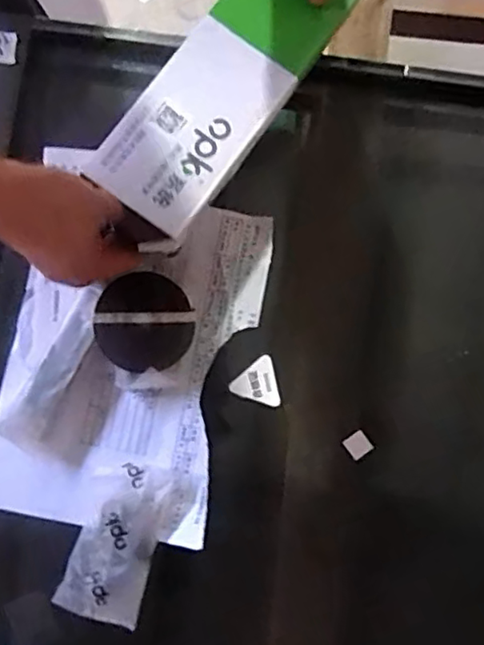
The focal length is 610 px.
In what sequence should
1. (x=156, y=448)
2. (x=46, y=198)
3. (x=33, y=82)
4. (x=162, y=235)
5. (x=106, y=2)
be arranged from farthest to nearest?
(x=106, y=2) > (x=33, y=82) > (x=156, y=448) > (x=162, y=235) > (x=46, y=198)

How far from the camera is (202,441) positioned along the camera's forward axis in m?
0.53

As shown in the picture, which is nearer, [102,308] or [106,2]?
[102,308]

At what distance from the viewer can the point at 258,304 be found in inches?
21.47

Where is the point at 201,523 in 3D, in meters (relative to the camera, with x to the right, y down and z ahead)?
(-0.034, 0.167, 0.504)

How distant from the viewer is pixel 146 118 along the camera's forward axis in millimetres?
483

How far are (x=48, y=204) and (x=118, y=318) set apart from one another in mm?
129

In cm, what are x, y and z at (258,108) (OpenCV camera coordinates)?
(1.4, -17.4, 50.1)

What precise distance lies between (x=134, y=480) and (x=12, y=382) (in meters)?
0.14

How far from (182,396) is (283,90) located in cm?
27.2

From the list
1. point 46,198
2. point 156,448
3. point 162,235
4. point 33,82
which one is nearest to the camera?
point 46,198

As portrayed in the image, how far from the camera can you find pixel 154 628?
0.75m

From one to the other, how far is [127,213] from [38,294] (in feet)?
0.44

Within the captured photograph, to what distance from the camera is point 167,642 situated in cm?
74.2

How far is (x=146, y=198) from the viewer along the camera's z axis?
0.48 meters

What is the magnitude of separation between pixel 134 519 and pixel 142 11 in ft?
2.88

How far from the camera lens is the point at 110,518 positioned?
0.50m

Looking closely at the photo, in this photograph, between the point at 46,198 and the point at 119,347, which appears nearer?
the point at 46,198

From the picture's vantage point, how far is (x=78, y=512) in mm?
506

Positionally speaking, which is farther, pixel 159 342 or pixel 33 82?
pixel 33 82

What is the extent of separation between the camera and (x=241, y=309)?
1.789 ft

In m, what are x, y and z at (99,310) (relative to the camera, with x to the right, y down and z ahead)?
(-0.120, -0.010, 0.510)

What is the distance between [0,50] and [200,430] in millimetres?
400
